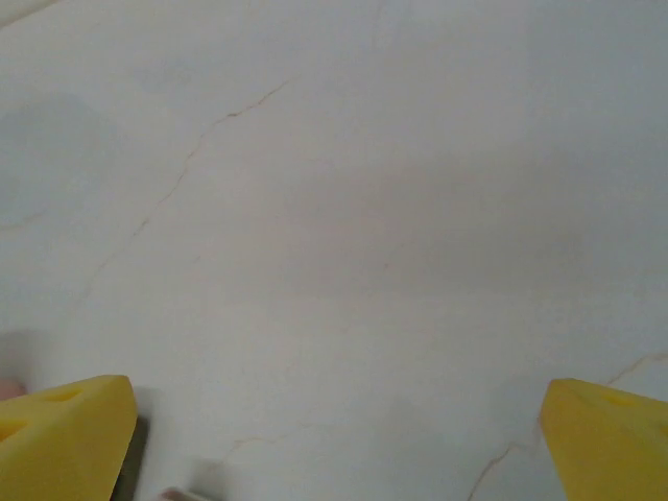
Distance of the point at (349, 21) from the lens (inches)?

10.8

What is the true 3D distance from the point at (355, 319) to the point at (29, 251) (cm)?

29.1

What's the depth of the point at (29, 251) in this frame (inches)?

13.1

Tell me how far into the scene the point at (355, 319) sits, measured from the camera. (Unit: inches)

8.0

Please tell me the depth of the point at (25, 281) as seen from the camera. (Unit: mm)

320

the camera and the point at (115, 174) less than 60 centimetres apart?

yes

